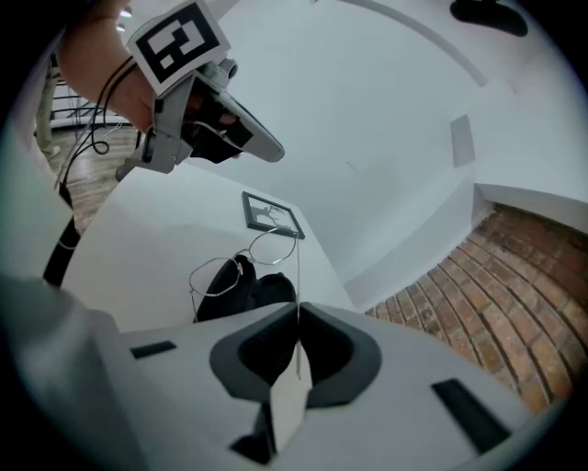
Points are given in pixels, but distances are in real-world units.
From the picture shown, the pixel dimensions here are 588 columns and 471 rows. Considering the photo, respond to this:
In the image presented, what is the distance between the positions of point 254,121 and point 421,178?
749 millimetres

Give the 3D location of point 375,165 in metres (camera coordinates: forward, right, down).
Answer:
(0.557, 0.357, -0.320)

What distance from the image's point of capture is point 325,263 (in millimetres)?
449

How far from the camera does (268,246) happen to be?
335 millimetres

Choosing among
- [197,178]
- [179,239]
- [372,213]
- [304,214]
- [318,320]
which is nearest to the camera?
[318,320]

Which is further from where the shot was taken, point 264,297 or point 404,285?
point 404,285

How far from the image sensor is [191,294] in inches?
6.11

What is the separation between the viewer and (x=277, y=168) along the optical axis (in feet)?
2.327

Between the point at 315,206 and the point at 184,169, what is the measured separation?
1.898 ft

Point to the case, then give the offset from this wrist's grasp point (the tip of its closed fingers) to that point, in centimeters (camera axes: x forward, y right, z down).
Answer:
(261, 293), offset (11.2, -5.6, 4.9)

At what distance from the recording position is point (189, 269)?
0.175 metres

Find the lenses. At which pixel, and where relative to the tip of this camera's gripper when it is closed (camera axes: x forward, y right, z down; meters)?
[273, 247], offset (0.235, -0.057, -0.018)

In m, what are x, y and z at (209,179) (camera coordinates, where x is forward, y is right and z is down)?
(0.355, -0.268, -0.161)

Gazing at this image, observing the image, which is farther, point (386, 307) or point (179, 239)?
point (386, 307)

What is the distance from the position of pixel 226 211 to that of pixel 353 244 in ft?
2.025

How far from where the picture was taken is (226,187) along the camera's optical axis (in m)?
0.389

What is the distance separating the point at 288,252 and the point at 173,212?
0.928 ft

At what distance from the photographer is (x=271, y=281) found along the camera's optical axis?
240 millimetres

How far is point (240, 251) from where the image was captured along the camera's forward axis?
267 mm
